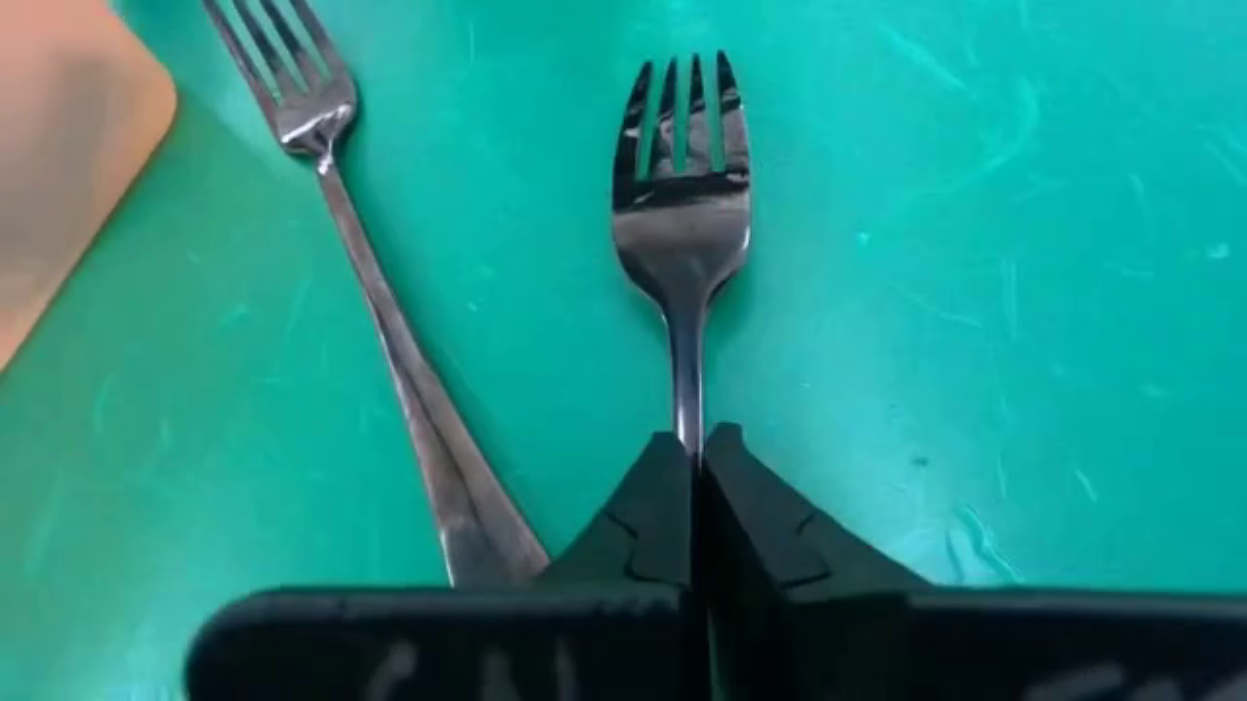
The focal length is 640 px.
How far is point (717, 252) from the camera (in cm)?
11.6
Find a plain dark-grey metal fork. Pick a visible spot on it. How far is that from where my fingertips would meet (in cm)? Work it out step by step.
Where the fingertips would meet: at (689, 461), depth ≈ 10.9 cm
Plain dark-grey metal fork: at (677, 203), depth ≈ 12.0 cm
Forward = object depth − fingertip depth = 12.0 − 10.9 = 1.1 cm
Right of the fingertips ≈ -0.1 cm
Down from the fingertips ≈ -4.7 cm
Distance = √(forward² + right² + down²) = √(1.1² + (-0.1)² + (-4.7)²) = 4.8 cm
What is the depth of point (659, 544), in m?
0.068
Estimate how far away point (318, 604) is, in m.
0.036
